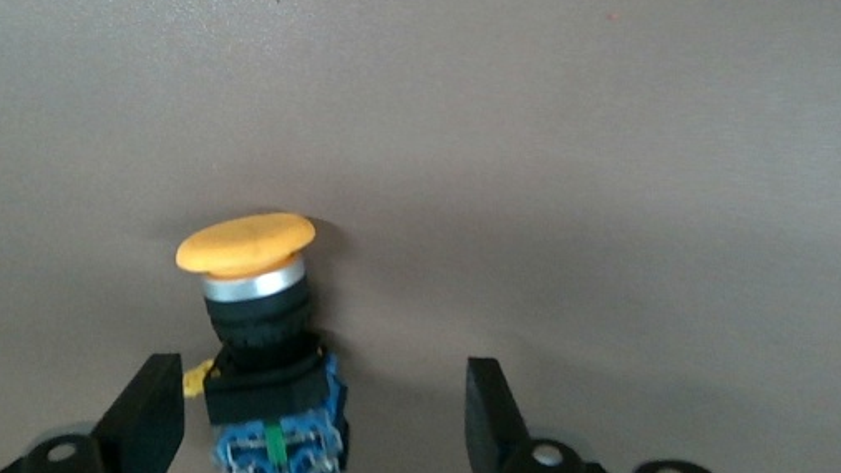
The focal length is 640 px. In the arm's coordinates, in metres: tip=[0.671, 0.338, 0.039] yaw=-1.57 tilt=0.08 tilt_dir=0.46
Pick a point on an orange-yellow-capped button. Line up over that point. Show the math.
Orange-yellow-capped button: at (251, 246)
Going straight down, the gripper lands at: (336, 349)
Error right in the image ~ -0.021 m
Error up in the image ~ 0.034 m
Image right, in the arm's axes = (cos(yaw), sin(yaw)) = (cos(-1.57), sin(-1.57)) = (0.001, -1.000)
Image up, in the arm's axes = (-sin(yaw), cos(yaw)) = (1.000, 0.001)
Move = error right * image right + error up * image up = -0.021 * (0.001, -1.000) + 0.034 * (1.000, 0.001) = (0.034, 0.021) m
New position = tip + move = (0.671, 0.338) + (0.034, 0.021) = (0.705, 0.359) m
Length of the move = sqrt(0.034**2 + 0.021**2) = 0.040 m
Lined up already (within 0.02 m)? 0.040 >= 0.02, so no
